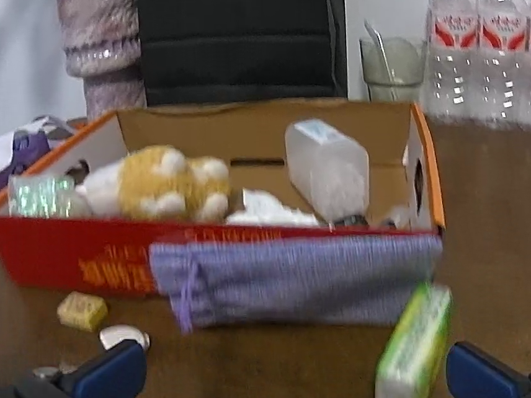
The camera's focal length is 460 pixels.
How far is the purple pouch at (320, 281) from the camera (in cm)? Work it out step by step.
Actual size ~ 14.2 cm
Edge pixels: (156, 287), (430, 278)
Apparent size = sqrt((430 - 156)**2 + (287 - 278)**2) = 274 px
Depth = focal length * actual size / apparent size = 460 * 14.2 / 274 = 23.8 cm
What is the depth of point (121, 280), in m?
0.299
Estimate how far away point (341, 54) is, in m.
0.529
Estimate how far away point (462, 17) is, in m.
0.481
